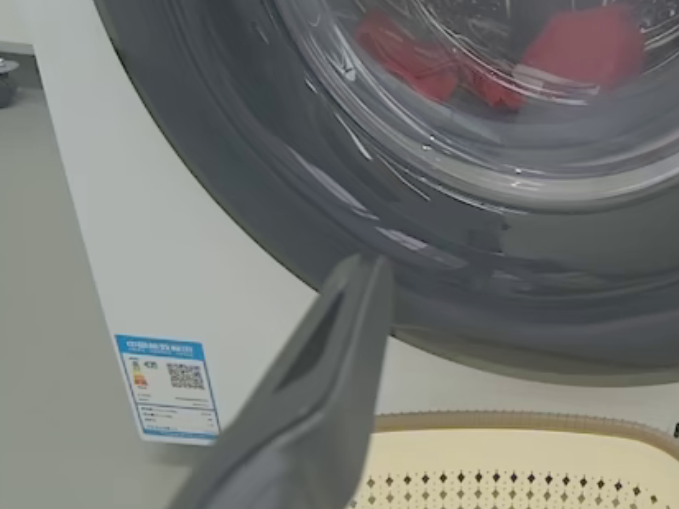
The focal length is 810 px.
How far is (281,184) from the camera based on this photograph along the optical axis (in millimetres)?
463

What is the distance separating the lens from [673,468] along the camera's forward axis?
1.568 ft

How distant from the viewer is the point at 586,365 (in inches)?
15.77

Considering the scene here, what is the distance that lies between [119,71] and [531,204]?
0.25 meters

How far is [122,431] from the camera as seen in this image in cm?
72.3

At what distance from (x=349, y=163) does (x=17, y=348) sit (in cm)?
47.9

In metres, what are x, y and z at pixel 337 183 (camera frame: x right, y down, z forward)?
(0.001, -0.040, 0.457)

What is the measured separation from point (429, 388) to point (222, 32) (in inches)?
11.00

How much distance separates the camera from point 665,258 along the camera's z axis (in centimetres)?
42.2

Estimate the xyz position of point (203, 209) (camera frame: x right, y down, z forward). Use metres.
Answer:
(-0.081, -0.029, 0.532)

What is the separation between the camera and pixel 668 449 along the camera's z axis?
18.81 inches

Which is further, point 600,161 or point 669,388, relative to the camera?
point 669,388

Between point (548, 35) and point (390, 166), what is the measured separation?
144mm

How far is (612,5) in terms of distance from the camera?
46.5 cm

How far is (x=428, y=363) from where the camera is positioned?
1.840 feet

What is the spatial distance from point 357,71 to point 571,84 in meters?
0.14

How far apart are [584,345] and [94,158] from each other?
0.32m

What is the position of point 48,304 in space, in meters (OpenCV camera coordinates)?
(-0.272, 0.046, 0.865)

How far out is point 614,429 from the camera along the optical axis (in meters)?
0.49
